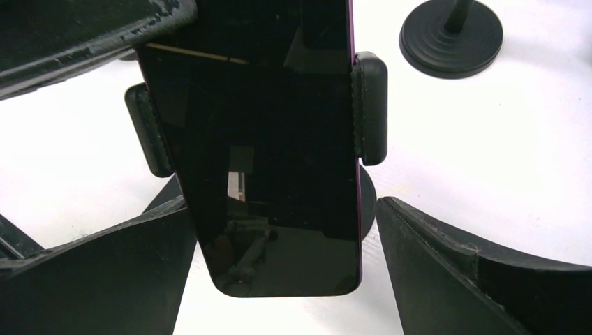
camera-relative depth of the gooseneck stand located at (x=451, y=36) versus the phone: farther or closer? farther
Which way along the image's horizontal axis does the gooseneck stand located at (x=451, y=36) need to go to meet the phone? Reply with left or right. left
